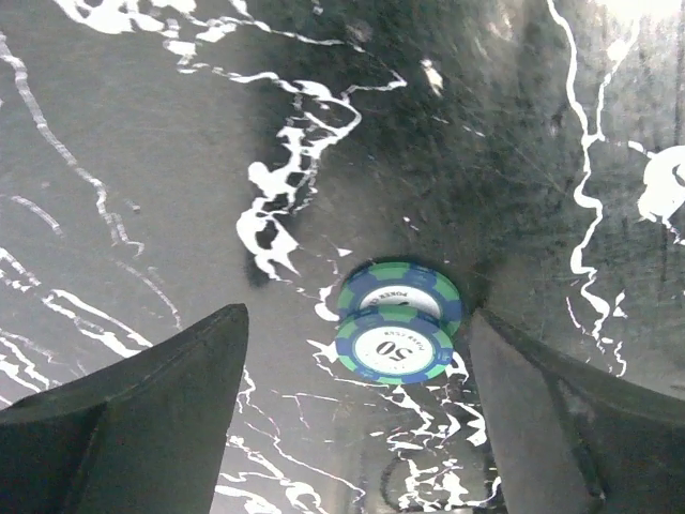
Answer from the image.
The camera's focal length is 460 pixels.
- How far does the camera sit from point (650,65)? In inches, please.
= 3.6
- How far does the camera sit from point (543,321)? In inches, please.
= 5.7
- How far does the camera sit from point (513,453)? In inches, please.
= 4.1
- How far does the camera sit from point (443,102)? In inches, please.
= 4.1
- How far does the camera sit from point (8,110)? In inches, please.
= 4.8
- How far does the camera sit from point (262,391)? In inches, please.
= 7.7
